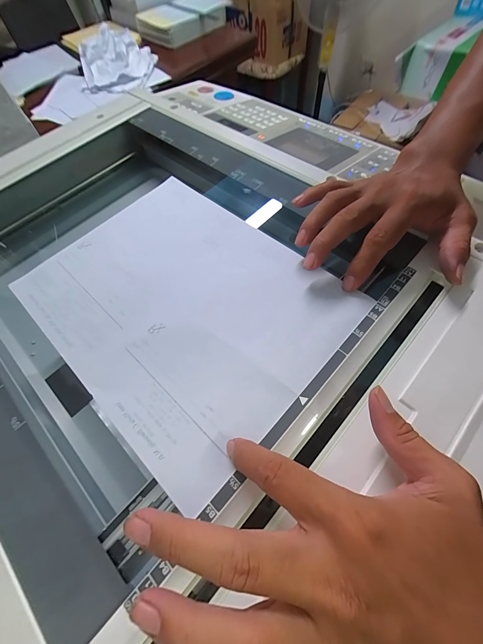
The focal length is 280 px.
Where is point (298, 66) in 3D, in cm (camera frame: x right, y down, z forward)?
(33.1, -148.6, 161.8)

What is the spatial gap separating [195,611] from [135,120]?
1.741ft

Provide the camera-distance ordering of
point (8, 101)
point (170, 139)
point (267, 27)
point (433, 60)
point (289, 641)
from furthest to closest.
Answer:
point (267, 27) > point (433, 60) > point (8, 101) > point (170, 139) > point (289, 641)

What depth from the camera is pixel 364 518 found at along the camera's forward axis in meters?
0.122

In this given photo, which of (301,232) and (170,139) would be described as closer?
(301,232)

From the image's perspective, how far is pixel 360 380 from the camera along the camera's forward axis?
20.8 centimetres

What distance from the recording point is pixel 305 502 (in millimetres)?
134

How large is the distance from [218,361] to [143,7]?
1.414 meters

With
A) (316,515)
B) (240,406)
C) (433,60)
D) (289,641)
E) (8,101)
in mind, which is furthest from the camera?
(433,60)

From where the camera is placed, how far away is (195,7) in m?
0.987

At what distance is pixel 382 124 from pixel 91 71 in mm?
1441

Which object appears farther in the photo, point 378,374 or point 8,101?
point 8,101

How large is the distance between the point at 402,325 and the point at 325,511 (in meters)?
0.160

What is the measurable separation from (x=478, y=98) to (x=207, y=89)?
1.370ft

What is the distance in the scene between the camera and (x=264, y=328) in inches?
9.06

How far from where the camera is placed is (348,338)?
0.724 ft

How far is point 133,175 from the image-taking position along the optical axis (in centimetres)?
45.0

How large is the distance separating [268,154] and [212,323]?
245 mm

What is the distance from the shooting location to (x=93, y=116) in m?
0.408

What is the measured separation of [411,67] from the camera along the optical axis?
41.50 inches

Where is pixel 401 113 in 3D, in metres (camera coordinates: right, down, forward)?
(0.878, -1.142, 1.528)

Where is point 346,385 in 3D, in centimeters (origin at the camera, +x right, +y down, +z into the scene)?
(7.7, 4.7, 20.5)
